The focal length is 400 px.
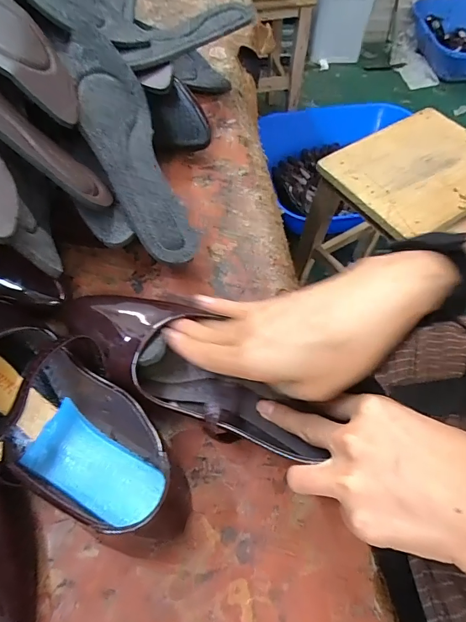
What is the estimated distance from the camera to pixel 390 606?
0.838 feet

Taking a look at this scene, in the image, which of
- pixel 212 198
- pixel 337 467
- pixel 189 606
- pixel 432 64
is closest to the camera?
pixel 337 467

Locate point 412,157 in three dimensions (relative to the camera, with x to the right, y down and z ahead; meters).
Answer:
(0.346, -0.296, 0.768)

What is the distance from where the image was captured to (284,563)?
0.852 ft

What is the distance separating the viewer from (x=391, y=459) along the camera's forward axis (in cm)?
20.2

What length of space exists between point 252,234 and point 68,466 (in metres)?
0.263

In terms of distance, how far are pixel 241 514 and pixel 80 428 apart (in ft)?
0.426

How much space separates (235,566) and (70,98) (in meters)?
0.390

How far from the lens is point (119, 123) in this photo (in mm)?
370

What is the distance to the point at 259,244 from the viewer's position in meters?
0.396

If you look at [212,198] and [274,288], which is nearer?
[274,288]

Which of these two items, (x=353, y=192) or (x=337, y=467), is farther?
(x=353, y=192)

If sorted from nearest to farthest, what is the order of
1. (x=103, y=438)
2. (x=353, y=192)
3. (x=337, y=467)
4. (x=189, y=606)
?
1. (x=337, y=467)
2. (x=189, y=606)
3. (x=103, y=438)
4. (x=353, y=192)

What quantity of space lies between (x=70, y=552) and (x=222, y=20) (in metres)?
0.553

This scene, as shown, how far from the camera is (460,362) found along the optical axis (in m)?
0.376

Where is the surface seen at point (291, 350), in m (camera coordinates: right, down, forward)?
(0.033, 0.023, 0.228)

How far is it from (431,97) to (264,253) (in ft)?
5.924

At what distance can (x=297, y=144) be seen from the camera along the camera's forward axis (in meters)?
1.438

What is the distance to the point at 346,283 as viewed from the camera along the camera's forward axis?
235 millimetres

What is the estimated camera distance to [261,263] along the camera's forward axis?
0.383 m

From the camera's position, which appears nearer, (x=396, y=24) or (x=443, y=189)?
(x=443, y=189)

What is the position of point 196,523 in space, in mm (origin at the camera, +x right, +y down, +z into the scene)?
(-25, 145, 273)

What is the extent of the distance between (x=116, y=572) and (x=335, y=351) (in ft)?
0.656
